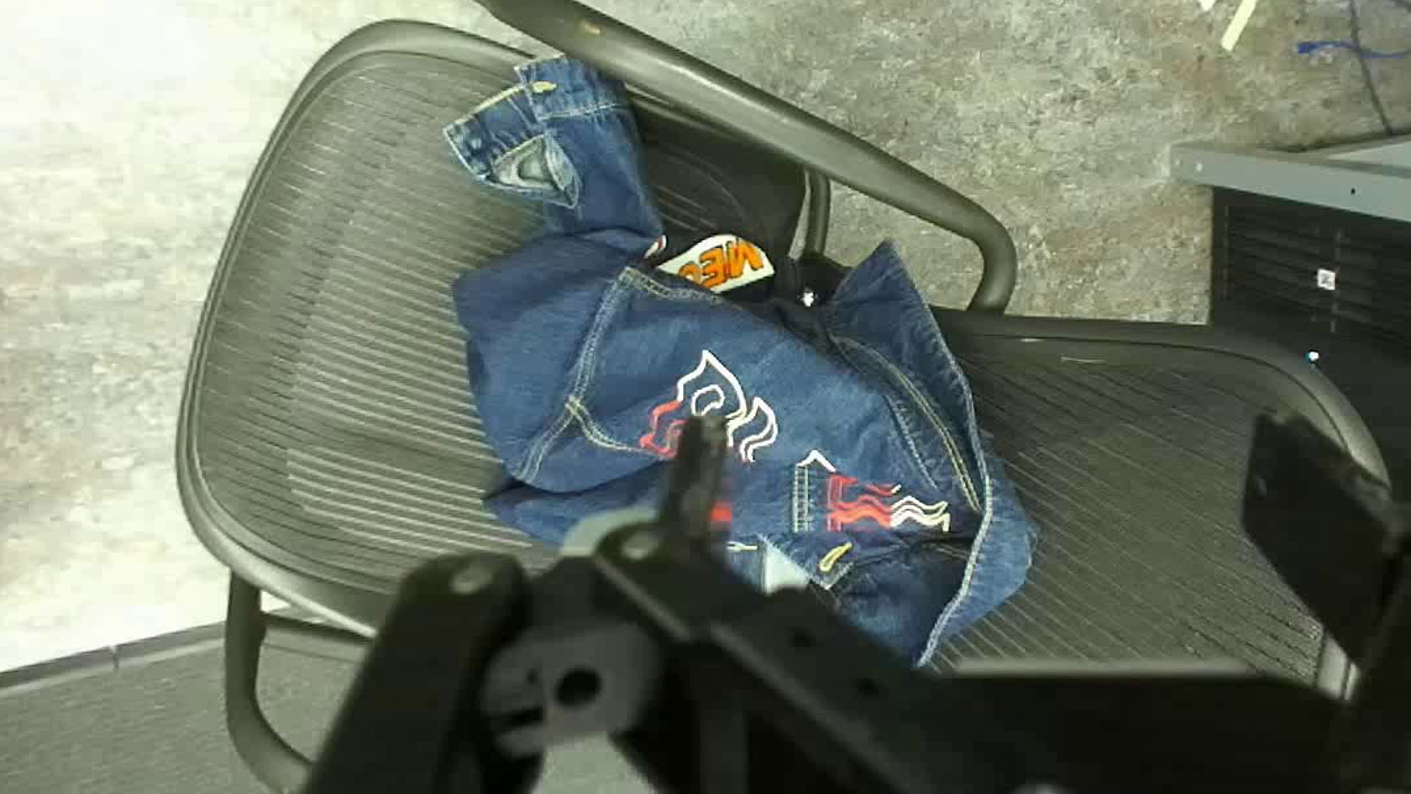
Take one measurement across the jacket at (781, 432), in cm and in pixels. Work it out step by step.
Physical span ≈ 43.8 cm
Edge pixels: (489, 260), (1027, 577)
Apparent span = √((1027 - 489)² + (577 - 260)²) = 624 px
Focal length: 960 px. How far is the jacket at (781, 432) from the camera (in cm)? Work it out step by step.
Depth = focal length × physical span / apparent span = 960 × 43.8 / 624 = 67.4 cm
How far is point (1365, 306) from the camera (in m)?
1.29
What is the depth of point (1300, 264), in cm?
138.7
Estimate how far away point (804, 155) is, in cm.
61.5
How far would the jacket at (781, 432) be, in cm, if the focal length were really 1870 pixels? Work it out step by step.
Depth = focal length × physical span / apparent span = 1870 × 43.8 / 624 = 131.3 cm
